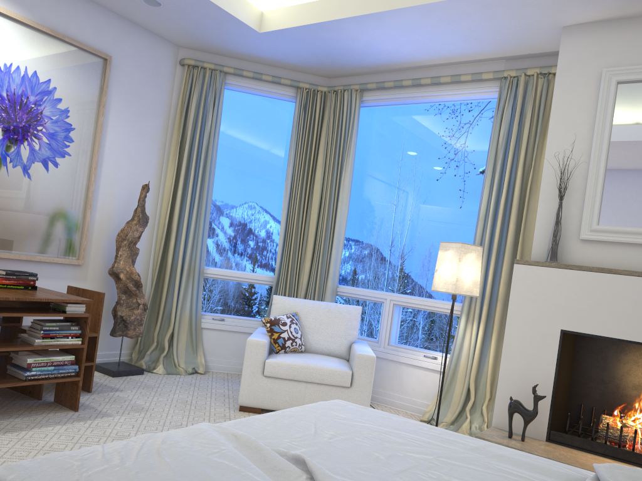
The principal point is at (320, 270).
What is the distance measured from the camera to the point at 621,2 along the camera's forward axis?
286 cm

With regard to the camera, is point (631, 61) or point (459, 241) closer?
point (631, 61)

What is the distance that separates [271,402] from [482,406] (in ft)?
4.46

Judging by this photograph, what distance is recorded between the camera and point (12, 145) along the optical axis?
339 centimetres

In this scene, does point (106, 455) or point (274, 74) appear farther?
point (274, 74)

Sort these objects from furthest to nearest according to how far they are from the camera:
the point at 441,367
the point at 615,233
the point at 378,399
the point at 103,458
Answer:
the point at 378,399 → the point at 441,367 → the point at 615,233 → the point at 103,458

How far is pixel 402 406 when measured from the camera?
3.99 m

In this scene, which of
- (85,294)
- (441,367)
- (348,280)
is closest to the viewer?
(85,294)

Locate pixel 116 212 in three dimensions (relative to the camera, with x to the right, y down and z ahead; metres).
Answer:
(-1.49, -0.42, 4.05)

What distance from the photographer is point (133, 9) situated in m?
3.76

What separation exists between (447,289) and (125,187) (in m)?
2.43

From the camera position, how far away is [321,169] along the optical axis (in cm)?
449

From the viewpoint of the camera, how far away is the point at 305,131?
4.51 meters

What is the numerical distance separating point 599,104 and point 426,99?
1.35 m

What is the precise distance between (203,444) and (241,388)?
91.6 inches

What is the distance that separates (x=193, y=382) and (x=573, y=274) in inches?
102

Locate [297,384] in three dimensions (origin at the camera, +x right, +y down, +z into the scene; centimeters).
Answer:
(-14, 70, 337)

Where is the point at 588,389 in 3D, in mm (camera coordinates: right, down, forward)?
(1589, 711, 3299)

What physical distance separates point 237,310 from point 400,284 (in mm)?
1338

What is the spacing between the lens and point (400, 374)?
4.03 metres

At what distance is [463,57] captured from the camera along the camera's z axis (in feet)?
12.5

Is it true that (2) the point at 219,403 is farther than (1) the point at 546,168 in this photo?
Yes

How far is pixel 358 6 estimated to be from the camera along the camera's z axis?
340 centimetres
